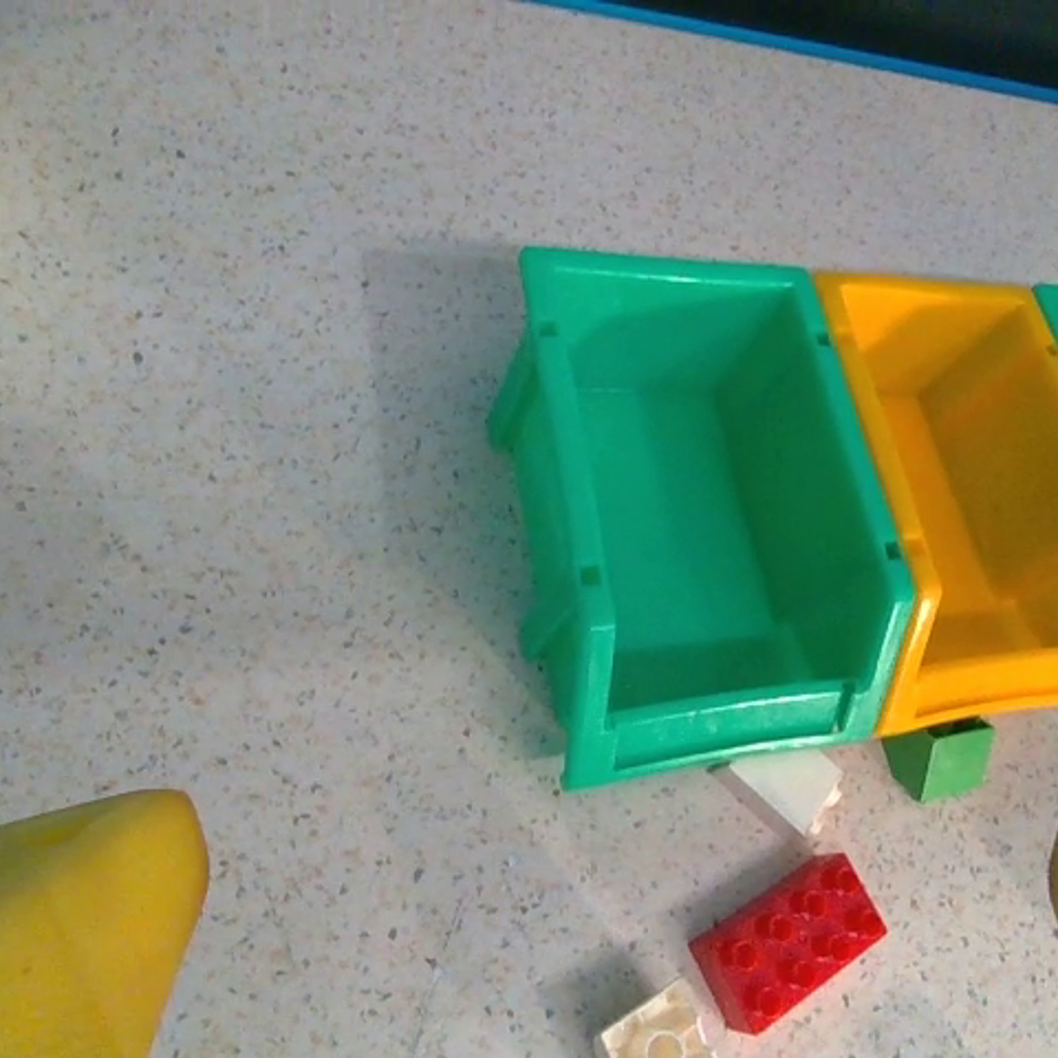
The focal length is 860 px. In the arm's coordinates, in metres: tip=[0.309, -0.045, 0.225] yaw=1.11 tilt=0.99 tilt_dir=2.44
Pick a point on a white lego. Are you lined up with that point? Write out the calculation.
White lego: pixel (792, 792)
Where the gripper would land, going straight down: (401, 923)
Error right in the picture ~ 0.136 m
Error up in the picture ~ 0.047 m
Picture right, in the arm's axes = (cos(yaw), sin(yaw)) = (cos(1.11), sin(1.11)) = (0.445, 0.896)
Picture up, in the arm's axes = (-sin(yaw), cos(yaw)) = (-0.896, 0.445)
Move = error right * picture right + error up * picture up = 0.136 * (0.445, 0.896) + 0.047 * (-0.896, 0.445) = (0.018, 0.143) m
Target = tip + move = (0.309, -0.045) + (0.018, 0.143) = (0.327, 0.098) m
Distance to move = sqrt(0.018**2 + 0.143**2) = 0.144 m
Lined up (within 0.02 m)? 0.144 >= 0.02, so no
